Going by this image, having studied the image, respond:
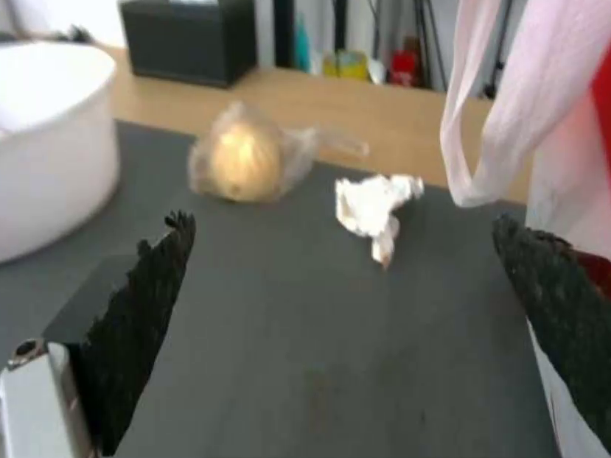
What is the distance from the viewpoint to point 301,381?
0.794ft

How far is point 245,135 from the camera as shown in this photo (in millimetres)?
367

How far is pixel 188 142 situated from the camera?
47.4 centimetres

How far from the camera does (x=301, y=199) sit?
1.260 feet

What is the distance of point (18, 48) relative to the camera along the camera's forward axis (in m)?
0.420

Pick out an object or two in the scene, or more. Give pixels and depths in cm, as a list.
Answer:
- black tissue box (189, 35): 59.7 cm
- white bowl (26, 146): 28.1 cm
- crumpled tissue (372, 208): 31.8 cm
- beige bun (243, 157): 36.3 cm

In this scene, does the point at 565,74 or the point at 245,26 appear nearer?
the point at 565,74

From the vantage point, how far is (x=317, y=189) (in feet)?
1.305

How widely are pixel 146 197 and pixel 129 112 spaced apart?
0.225 meters

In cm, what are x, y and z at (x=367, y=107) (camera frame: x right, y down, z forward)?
(9.8, -14.5, 56.8)

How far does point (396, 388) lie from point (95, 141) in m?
0.313

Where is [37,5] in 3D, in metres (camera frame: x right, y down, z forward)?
(-0.633, -0.397, 0.857)

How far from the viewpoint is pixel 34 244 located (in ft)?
1.046

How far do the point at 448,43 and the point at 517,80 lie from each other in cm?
321.3

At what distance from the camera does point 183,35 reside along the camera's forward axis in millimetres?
600

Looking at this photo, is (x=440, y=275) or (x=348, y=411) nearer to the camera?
(x=348, y=411)

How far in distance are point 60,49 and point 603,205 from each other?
51.4 cm

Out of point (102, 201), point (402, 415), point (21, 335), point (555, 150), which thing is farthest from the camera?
point (102, 201)
